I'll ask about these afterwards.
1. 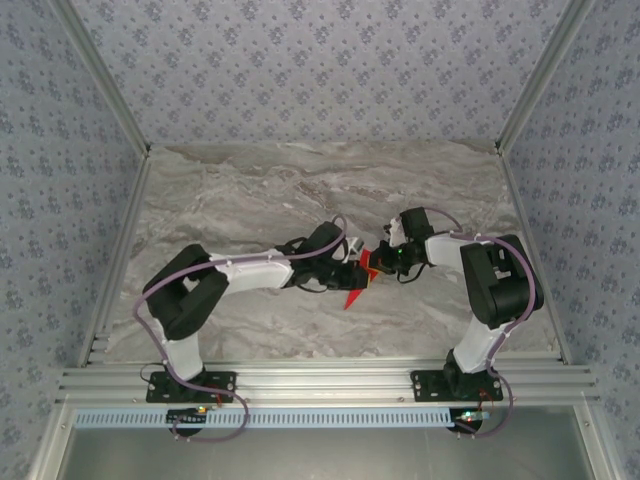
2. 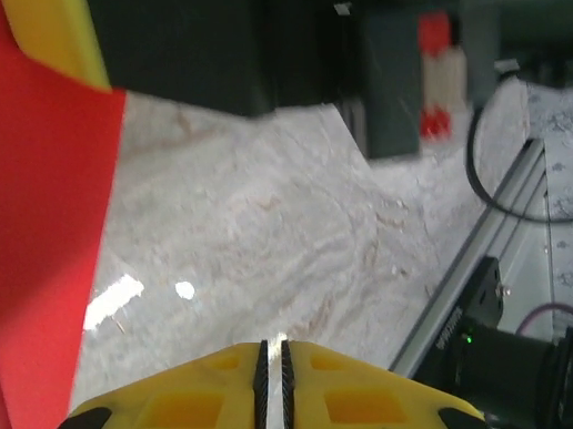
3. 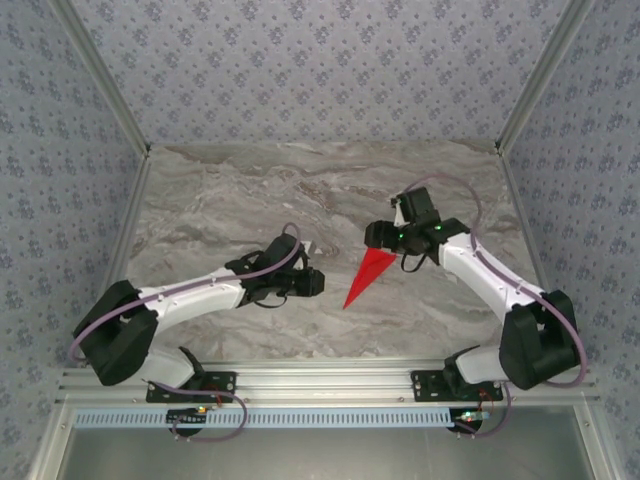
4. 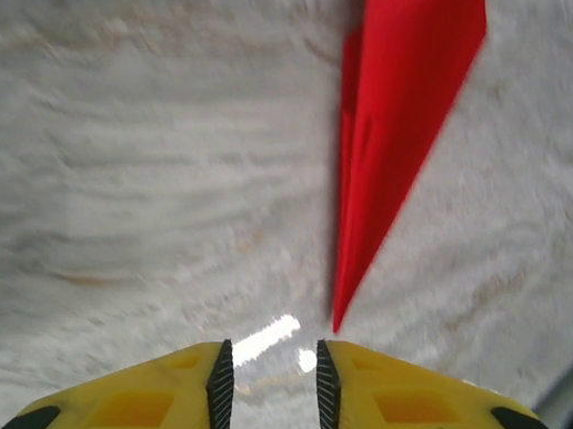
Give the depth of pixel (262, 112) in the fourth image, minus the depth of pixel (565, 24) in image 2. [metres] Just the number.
0.086
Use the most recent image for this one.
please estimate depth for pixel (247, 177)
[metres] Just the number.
0.172
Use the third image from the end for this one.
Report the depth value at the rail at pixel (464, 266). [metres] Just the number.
0.365
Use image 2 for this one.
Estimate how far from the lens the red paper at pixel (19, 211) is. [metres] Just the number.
0.113
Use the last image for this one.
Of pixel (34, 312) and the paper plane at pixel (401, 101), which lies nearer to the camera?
pixel (34, 312)
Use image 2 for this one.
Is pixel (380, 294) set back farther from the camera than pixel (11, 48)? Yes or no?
yes
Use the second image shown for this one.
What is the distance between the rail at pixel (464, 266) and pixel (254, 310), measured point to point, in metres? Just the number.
0.241
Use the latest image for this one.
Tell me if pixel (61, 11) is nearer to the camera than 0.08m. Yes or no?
no
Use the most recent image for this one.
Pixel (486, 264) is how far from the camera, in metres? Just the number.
0.252
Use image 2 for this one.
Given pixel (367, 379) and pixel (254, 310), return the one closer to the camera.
pixel (367, 379)
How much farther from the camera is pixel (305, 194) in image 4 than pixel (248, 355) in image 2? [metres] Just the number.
0.106
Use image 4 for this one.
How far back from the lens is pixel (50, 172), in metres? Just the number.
0.135
